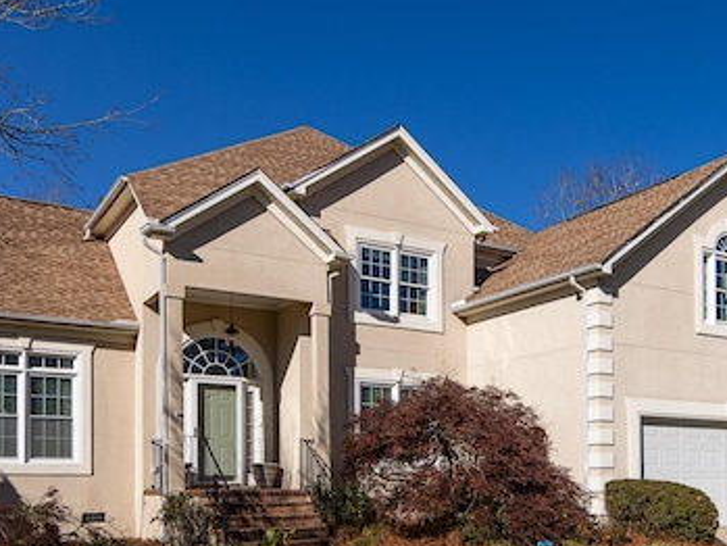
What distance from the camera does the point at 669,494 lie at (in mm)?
14067

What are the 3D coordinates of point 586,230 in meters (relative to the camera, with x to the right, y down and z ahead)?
(4.40, -0.82, 17.86)

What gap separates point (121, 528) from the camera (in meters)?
14.1

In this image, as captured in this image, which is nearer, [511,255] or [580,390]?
[580,390]

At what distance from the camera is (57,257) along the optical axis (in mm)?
15717

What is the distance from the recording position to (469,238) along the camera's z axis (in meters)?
18.3

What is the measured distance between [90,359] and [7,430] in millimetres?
1693

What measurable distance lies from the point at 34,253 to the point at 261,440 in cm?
525

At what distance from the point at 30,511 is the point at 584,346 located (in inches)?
369

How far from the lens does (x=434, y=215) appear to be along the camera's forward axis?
17912 mm

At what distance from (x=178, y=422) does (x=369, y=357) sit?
13.7 feet

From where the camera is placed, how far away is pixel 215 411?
1552 centimetres

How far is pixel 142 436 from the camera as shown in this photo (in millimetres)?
13990

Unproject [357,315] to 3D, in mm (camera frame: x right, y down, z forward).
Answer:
(-124, 809, 16555)

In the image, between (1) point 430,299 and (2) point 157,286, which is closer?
(2) point 157,286

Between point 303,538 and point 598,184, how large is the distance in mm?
26543

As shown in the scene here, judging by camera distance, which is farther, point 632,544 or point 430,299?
point 430,299

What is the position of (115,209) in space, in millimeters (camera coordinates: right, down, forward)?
(-4524, -1148, 16115)

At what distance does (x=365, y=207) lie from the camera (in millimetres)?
17173

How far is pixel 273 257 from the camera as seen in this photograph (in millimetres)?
14964

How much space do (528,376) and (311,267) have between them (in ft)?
15.0
